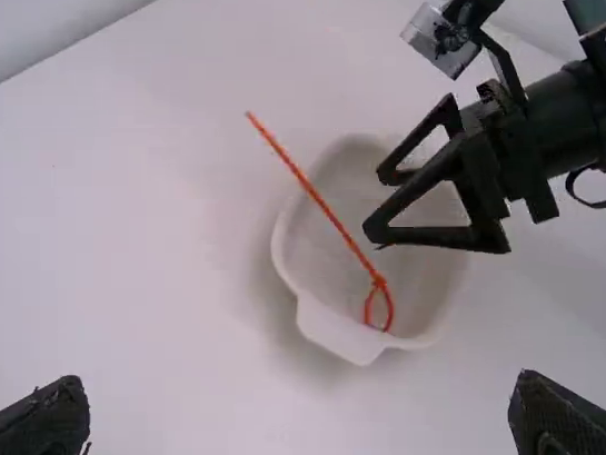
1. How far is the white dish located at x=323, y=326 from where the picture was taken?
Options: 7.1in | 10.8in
10.8in
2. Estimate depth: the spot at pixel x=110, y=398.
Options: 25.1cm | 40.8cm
25.1cm
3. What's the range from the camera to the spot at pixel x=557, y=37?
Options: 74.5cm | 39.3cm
74.5cm
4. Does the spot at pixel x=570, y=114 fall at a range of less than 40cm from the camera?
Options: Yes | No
Yes
